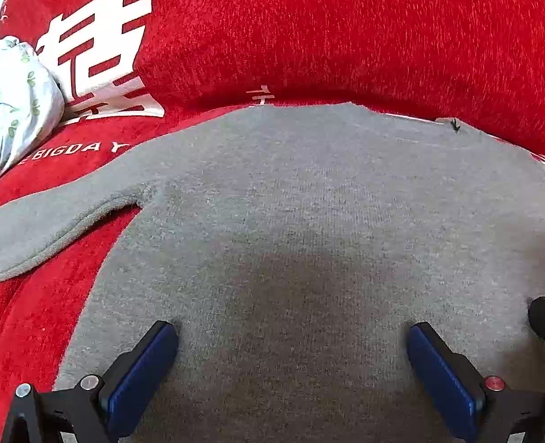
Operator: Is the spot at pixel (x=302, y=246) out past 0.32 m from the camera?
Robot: No.
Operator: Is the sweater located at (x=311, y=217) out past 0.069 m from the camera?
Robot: Yes.
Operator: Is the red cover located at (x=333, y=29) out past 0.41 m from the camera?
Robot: No.
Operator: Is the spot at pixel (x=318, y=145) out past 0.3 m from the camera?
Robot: No.
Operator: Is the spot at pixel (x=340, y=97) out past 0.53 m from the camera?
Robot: No.
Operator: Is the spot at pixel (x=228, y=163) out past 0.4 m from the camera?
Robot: No.
